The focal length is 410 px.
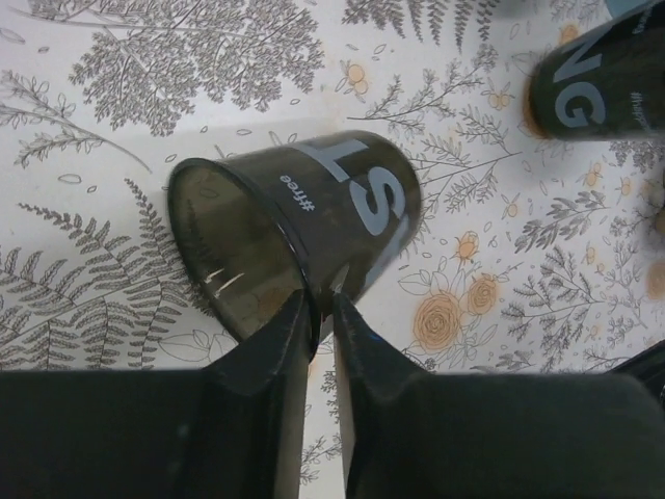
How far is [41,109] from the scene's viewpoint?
0.171 m

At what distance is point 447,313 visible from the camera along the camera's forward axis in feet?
0.905

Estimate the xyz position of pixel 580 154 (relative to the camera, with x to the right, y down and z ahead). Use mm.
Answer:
(199, -77, 314)

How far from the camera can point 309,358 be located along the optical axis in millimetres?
133

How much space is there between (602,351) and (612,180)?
5.87 inches

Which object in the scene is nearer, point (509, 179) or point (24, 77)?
point (24, 77)

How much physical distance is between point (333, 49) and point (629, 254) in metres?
0.316

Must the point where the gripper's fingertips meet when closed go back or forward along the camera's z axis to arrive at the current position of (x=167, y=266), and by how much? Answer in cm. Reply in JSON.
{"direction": "forward", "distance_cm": 5.0}

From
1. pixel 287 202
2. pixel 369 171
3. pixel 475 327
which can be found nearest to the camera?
pixel 287 202

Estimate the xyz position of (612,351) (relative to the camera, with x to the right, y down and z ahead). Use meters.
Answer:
(0.259, 0.089, 0.362)

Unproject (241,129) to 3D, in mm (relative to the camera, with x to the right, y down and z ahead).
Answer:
(-42, -63, 206)

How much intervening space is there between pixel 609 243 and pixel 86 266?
38.4 centimetres

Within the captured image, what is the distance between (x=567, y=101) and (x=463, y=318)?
15.4 centimetres

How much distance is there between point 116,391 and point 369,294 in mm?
221

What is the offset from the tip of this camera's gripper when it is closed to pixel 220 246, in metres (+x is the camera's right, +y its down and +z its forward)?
(-0.049, -0.021, 0.049)

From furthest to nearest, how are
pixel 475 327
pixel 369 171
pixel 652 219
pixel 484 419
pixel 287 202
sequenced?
1. pixel 652 219
2. pixel 475 327
3. pixel 369 171
4. pixel 287 202
5. pixel 484 419

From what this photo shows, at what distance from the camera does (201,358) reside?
0.211 meters

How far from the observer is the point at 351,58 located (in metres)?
0.226

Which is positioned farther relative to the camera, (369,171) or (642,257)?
(642,257)

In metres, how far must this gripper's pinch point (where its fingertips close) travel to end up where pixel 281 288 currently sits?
0.044

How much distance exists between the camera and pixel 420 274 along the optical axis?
0.862ft

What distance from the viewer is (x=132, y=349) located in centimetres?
19.7

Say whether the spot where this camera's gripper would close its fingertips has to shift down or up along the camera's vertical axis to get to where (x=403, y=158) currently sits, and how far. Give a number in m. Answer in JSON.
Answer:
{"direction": "up", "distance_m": 0.061}

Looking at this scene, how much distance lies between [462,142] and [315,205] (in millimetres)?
169

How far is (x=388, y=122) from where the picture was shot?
0.240m

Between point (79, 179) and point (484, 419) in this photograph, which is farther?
point (79, 179)

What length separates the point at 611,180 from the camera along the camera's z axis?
334 millimetres
